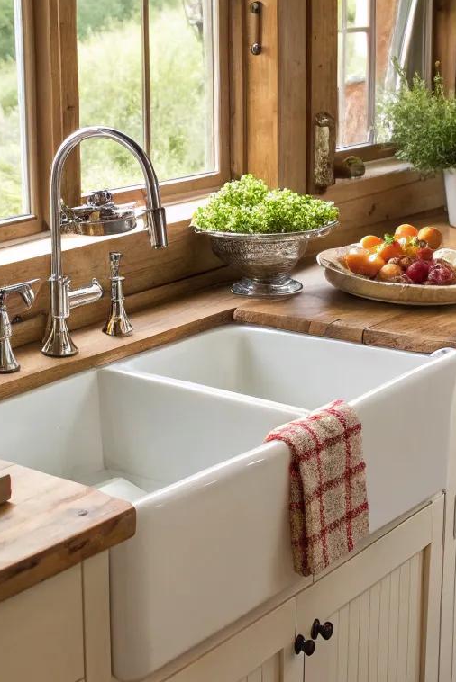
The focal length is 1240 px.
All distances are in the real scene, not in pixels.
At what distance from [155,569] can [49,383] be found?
609mm

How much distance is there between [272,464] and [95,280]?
2.53 feet

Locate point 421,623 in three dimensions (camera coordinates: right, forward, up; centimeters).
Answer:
(35, 231, -51)

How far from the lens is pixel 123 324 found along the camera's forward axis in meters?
2.30

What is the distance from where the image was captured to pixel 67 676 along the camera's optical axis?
1.51 meters

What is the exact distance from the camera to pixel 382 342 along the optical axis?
234 centimetres

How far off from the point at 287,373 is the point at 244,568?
769 millimetres

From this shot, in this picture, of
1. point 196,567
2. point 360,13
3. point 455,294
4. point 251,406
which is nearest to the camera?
point 196,567

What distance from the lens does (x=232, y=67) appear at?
109 inches

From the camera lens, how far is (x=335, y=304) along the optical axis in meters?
2.54

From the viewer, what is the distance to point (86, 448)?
7.26 feet

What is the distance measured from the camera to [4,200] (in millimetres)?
2320

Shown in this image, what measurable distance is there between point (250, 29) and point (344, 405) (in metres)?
1.16

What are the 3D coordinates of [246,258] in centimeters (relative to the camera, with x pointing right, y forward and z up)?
(4, 254, 17)

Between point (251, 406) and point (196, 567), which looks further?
point (251, 406)

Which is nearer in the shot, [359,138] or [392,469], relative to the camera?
[392,469]

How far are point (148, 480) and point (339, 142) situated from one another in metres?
1.36

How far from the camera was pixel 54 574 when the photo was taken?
1.47m

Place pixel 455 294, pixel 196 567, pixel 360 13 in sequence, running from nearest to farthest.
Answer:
pixel 196 567
pixel 455 294
pixel 360 13

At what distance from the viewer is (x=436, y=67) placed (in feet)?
11.7

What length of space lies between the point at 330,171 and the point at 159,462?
1.05 meters

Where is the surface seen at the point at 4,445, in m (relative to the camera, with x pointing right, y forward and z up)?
(-0.37, 2.05, -0.17)

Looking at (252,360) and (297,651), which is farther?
(252,360)
